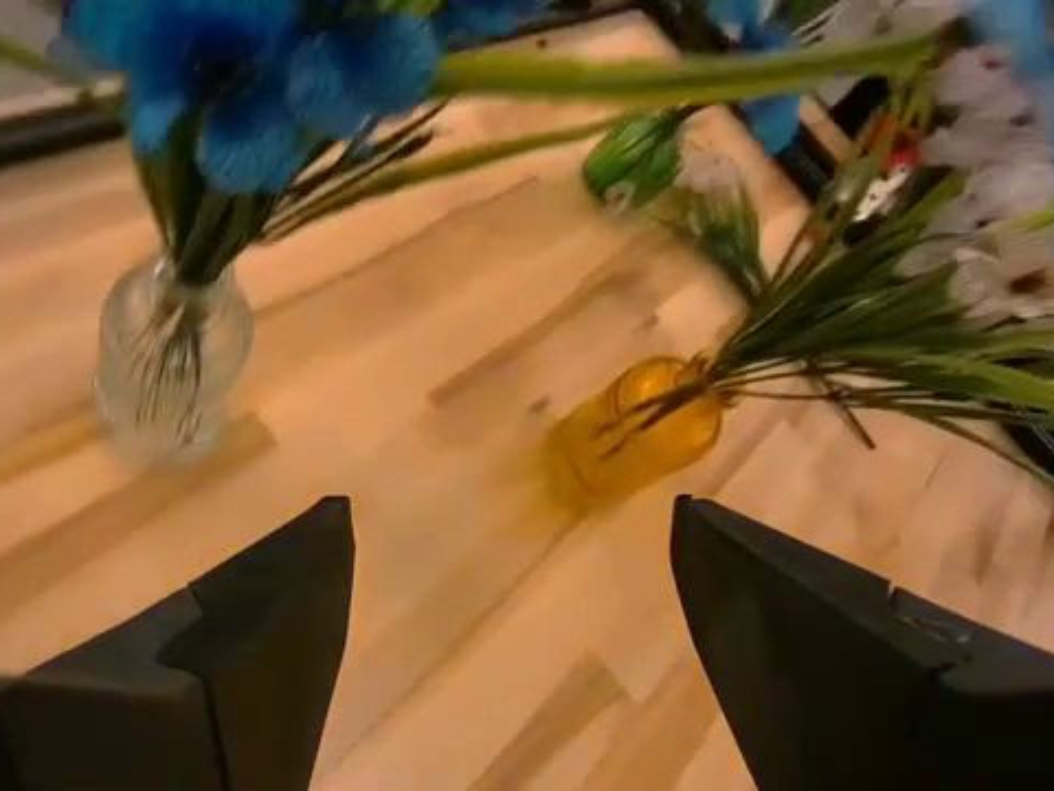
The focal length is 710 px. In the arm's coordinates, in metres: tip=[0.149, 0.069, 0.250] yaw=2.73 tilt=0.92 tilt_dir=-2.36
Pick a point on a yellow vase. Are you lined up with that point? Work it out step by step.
Yellow vase: at (611, 453)
Going straight down, the gripper lands at: (223, 694)
Offset right in the image: about 0.185 m
Offset up in the image: about 0.131 m
Image right, in the arm's axes = (cos(yaw), sin(yaw)) = (cos(2.73), sin(2.73)) = (-0.916, 0.400)
Image up, in the arm's axes = (-sin(yaw), cos(yaw)) = (-0.400, -0.916)
Move = offset right * image right + offset up * image up = 0.185 * (-0.916, 0.400) + 0.131 * (-0.400, -0.916) = (-0.222, -0.046) m
Goal = tip + move = (0.149, 0.069) + (-0.222, -0.046) = (-0.073, 0.023) m
Distance to move = sqrt((-0.222)^2 + (-0.046)^2) = 0.227 m
Lined up (within 0.02 m)? 0.227 >= 0.02, so no
